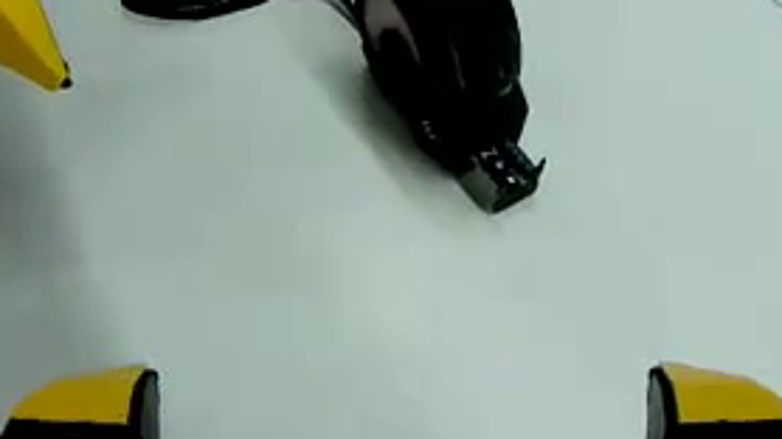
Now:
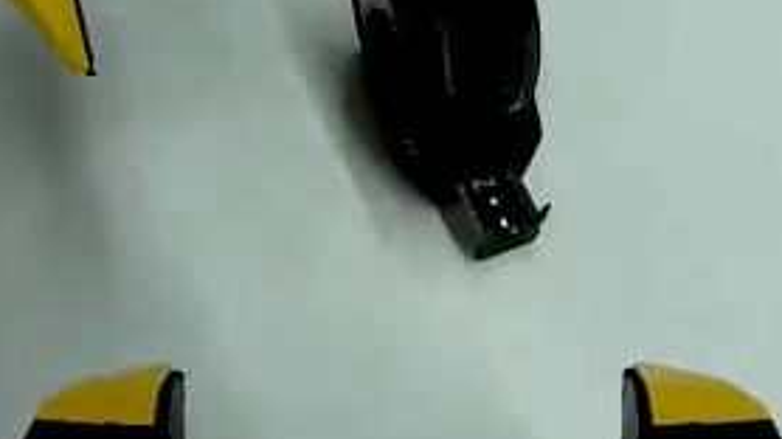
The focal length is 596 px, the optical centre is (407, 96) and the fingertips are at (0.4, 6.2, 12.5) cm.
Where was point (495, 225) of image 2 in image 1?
[504, 182]
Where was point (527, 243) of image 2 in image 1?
[530, 194]
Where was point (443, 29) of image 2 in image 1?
[450, 37]
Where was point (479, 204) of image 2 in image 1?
[489, 168]
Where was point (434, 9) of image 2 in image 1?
[439, 24]
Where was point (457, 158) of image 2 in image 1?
[465, 136]
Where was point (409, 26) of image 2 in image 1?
[422, 39]
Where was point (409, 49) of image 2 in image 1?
[425, 56]
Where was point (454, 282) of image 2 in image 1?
[479, 233]
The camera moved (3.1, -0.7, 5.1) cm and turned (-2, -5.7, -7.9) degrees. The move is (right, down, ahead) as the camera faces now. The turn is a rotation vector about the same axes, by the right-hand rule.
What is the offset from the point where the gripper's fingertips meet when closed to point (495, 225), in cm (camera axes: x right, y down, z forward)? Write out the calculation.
Same point in image 1: (504, 182)
Lens distortion: small
With the camera's turn undone = (504, 182) rotated by (2, 5.7, 7.9) degrees = (554, 179)
Shift in x = 554 - 495 = 59 px
Pixels from centre = 554 - 407 = 147 px
Depth = (focal length × move right - pixels from centre × move ahead) / shift = (596 × 3.1 - 147 × 5.1) / 59 = (1847.6 - 749.7) / 59 = 1097.9 / 59 = 18.6 cm
Right of the camera = (x - centre x) × depth / focal length = (495 - 407) × 18.6 / 596 = 2.7 cm
Down from the camera = (y - centre y) × depth / focal length = (225 - 96) × 18.6 / 596 = 4.0 cm
From the fingertips = (right, down, depth) - fingertips = (2.7, 4.0, 18.6) - (0.4, 6.2, 12.5) = (2.3, -2.2, 6.1) cm
Between the fingers? no
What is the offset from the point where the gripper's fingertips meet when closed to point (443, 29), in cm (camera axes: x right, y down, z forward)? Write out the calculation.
Same point in image 1: (450, 37)
Lens distortion: small
With the camera's turn undone = (450, 37) rotated by (2, 5.7, 7.9) degrees = (520, 26)
Shift in x = 520 - 443 = 77 px
Pixels from centre = 520 - 407 = 113 px
Depth = (focal length × move right - pixels from centre × move ahead) / shift = (596 × 3.1 - 113 × 5.1) / 77 = (1847.6 - 576.3) / 77 = 1271.3 / 77 = 16.5 cm
Right of the camera = (x - centre x) × depth / focal length = (443 - 407) × 16.5 / 596 = 1.0 cm
Down from the camera = (y - centre y) × depth / focal length = (29 - 96) × 16.5 / 596 = -1.9 cm
From the fingertips = (right, down, depth) - fingertips = (1.0, -1.9, 16.5) - (0.4, 6.2, 12.5) = (0.6, -8.1, 4.0) cm
Between the fingers? no
